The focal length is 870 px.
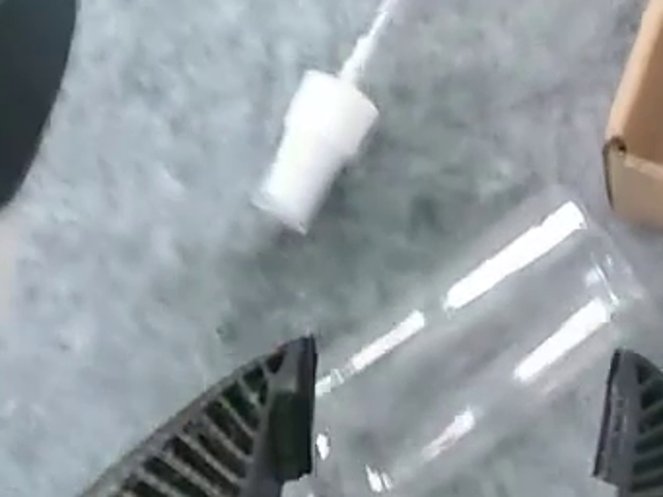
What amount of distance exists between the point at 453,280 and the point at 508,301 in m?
0.02

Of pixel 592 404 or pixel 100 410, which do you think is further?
pixel 100 410

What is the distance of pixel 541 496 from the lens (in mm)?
219

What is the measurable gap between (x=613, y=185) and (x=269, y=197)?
3.86 inches

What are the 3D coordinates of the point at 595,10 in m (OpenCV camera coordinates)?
(0.079, -0.071, 0.256)

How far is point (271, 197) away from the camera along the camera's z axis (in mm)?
255

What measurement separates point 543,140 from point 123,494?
179 millimetres

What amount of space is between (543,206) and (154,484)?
16.5 cm

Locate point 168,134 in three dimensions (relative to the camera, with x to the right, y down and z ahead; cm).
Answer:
(-5.3, -3.7, 29.0)

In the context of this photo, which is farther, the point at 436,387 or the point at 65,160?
the point at 65,160

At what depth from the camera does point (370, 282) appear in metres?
0.25

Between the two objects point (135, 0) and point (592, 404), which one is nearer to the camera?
point (592, 404)

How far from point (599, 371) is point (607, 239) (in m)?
0.04

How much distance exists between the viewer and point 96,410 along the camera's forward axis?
0.889 feet

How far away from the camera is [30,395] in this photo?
0.28m

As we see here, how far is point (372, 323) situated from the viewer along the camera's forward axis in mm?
247

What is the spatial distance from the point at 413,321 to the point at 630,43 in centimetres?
10.3

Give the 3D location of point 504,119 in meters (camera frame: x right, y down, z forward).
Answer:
(0.051, -0.038, 0.254)

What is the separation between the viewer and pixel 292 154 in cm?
25.0

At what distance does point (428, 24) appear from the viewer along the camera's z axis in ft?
0.89

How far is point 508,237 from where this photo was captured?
0.796ft
